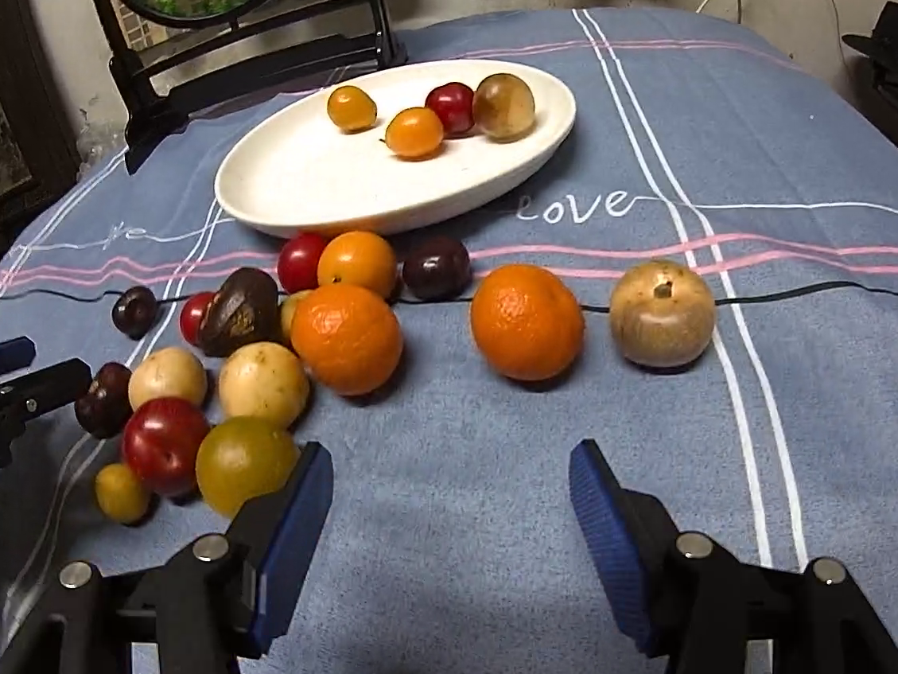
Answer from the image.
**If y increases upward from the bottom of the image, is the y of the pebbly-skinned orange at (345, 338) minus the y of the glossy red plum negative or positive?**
Positive

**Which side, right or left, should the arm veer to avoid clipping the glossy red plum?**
Right

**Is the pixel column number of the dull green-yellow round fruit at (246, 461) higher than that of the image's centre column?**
No

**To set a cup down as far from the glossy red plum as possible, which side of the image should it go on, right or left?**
Right

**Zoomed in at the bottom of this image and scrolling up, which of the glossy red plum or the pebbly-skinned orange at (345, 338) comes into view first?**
The glossy red plum

